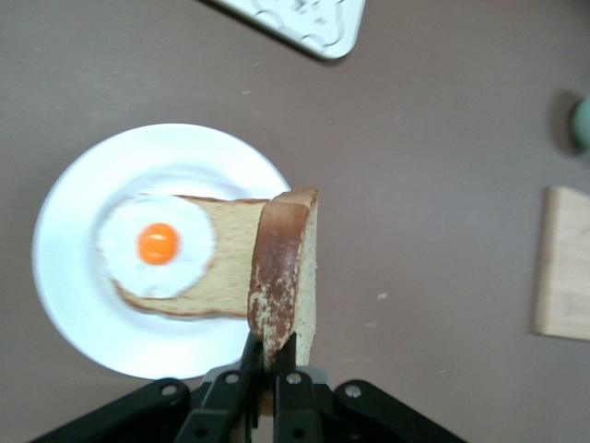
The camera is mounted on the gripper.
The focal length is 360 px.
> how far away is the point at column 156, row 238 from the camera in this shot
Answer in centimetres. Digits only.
30.2
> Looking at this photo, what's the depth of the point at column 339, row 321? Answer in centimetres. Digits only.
41.5
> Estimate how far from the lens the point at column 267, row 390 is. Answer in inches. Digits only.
5.4
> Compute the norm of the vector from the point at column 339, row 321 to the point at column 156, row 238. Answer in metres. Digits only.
0.227
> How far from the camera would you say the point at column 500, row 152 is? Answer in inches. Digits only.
21.0
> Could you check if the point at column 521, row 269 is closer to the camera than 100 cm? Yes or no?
Yes
